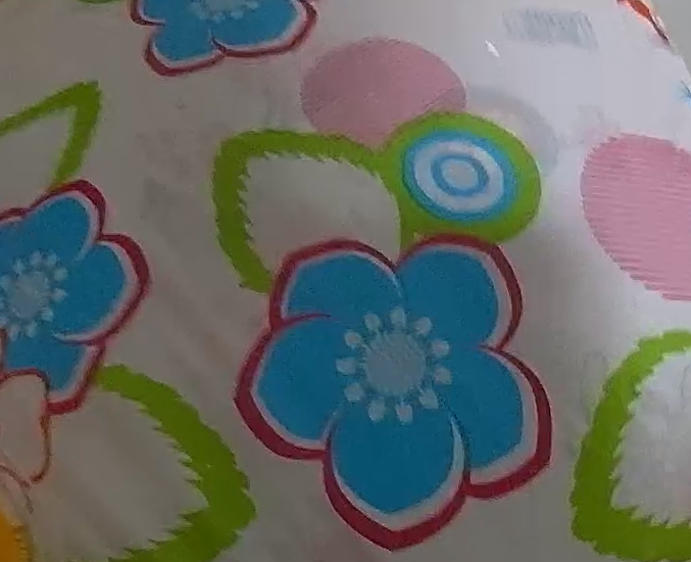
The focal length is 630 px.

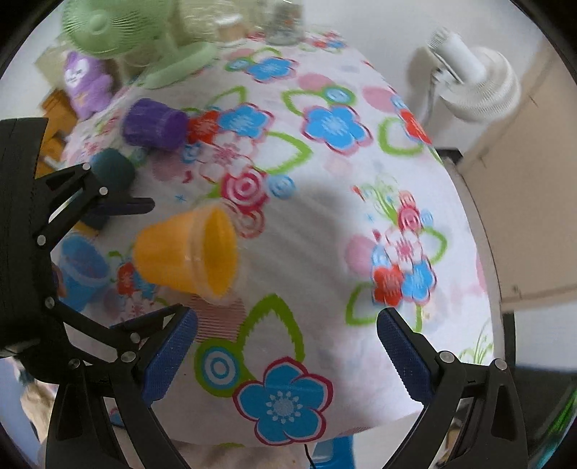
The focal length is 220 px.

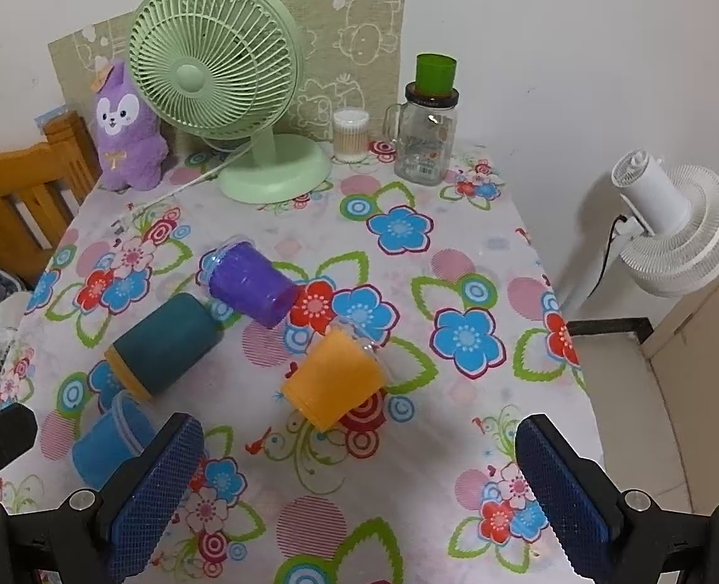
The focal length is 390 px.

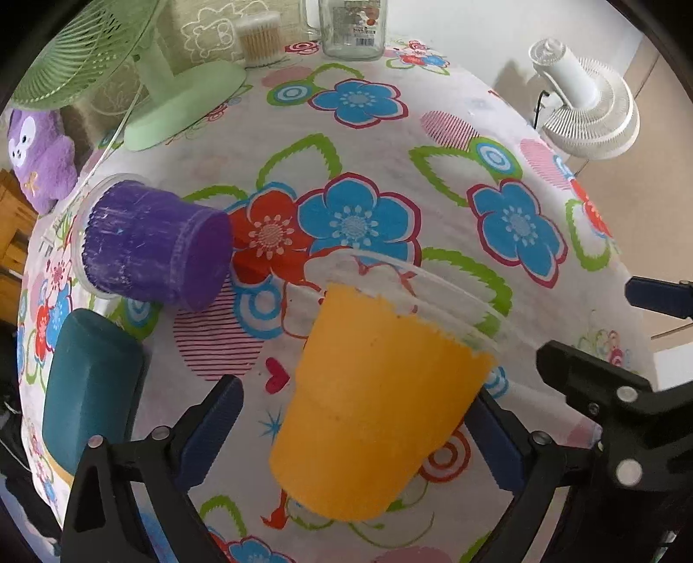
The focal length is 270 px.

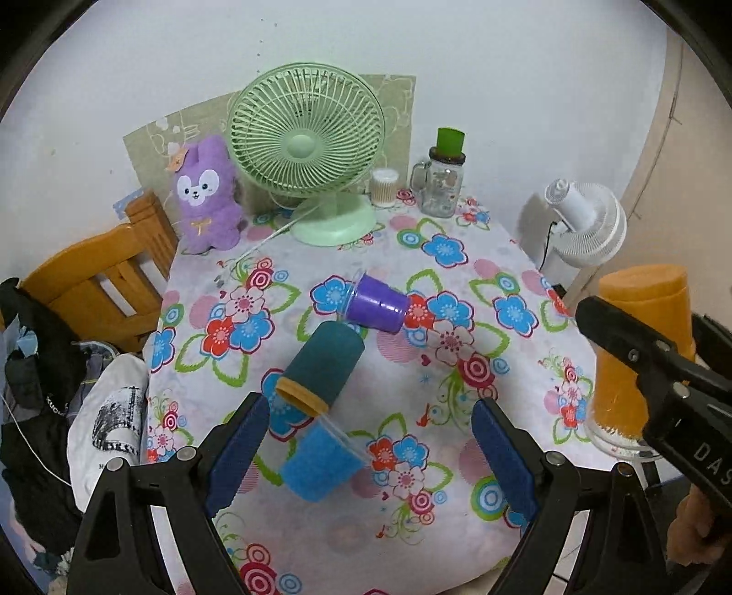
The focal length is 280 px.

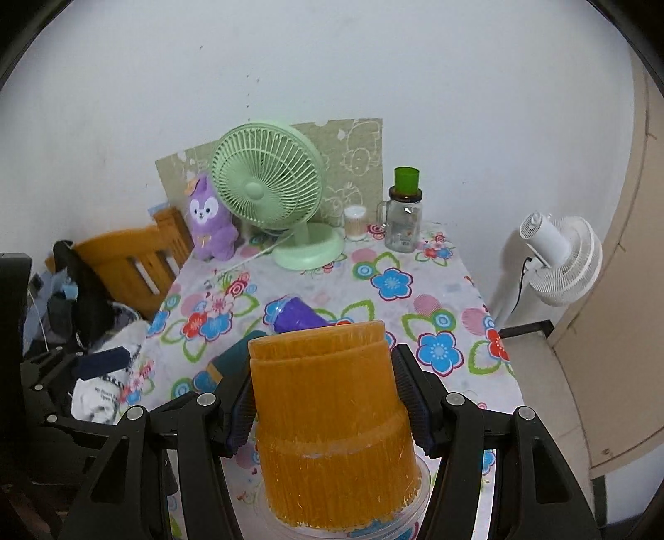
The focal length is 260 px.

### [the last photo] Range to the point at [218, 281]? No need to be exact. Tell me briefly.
56 centimeters or so.

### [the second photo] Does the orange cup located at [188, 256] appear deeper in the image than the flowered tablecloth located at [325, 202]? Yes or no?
No.

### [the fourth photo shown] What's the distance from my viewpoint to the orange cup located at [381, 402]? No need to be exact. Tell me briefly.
Looks like 7 centimeters.

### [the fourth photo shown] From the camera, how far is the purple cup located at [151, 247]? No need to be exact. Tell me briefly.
The purple cup located at [151, 247] sits about 9 centimeters away.

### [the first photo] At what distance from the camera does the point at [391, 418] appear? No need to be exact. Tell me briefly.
I'd say 16 centimeters.

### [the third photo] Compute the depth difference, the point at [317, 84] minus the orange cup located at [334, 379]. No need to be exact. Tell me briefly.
Looks like 26 centimeters.

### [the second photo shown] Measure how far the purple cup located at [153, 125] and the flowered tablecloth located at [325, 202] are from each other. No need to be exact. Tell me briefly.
Approximately 21 centimeters.

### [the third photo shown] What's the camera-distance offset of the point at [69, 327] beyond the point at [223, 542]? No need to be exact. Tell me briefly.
Estimated 13 centimeters.

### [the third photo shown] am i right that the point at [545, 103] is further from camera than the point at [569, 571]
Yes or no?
Yes.

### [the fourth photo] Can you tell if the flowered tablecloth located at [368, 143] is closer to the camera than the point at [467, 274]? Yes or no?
No.

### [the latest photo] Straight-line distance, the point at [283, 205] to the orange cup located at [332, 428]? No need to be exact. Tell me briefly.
Close to 39 centimeters.

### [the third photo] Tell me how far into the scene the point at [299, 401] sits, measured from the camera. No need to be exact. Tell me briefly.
29 centimeters.

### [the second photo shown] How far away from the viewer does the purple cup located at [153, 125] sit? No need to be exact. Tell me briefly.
Roughly 19 centimeters from the viewpoint.

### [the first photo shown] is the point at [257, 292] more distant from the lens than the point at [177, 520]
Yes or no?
Yes.

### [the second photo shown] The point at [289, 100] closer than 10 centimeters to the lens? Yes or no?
No.

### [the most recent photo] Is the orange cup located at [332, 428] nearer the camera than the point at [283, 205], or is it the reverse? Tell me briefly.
The orange cup located at [332, 428] is nearer the lens.

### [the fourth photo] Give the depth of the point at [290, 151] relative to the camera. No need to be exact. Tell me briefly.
Estimated at 17 centimeters.

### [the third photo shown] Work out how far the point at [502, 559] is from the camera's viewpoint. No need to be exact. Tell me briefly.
Depth: 25 centimeters.

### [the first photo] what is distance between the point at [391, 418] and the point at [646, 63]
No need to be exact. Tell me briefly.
That's roughly 18 centimeters.

